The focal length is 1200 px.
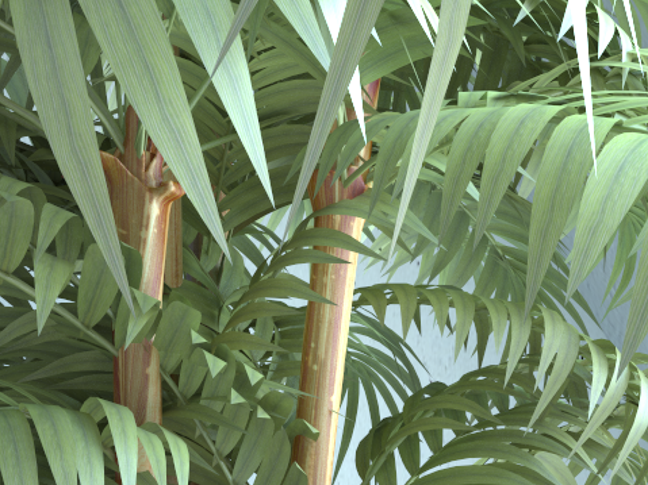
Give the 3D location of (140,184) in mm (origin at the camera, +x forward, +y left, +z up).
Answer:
(595, 90, 28)

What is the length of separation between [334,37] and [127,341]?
0.70 ft

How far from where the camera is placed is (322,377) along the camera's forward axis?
2.12 feet

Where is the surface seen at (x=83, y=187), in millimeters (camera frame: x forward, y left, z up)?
(248, 49, 11)

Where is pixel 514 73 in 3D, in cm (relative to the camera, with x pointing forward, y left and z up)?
(78, -12, 11)

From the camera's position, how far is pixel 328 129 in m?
0.22

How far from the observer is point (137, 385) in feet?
1.99

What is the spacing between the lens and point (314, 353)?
65 centimetres

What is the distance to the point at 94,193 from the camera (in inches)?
9.8

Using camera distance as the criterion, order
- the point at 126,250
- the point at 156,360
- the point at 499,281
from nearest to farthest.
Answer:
the point at 126,250, the point at 156,360, the point at 499,281

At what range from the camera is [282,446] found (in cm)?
61

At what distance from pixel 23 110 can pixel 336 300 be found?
19 centimetres

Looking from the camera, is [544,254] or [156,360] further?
[156,360]

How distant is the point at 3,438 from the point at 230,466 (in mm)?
205

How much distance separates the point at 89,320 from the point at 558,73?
29cm

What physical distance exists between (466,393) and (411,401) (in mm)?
52

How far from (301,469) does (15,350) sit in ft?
0.59

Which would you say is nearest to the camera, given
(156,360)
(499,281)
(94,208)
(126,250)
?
(94,208)

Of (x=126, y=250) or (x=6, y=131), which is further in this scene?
(x=6, y=131)

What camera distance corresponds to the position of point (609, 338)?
2.06 m

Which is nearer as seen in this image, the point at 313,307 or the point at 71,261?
the point at 71,261

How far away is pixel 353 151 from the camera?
45 cm

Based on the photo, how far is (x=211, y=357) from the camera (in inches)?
21.9
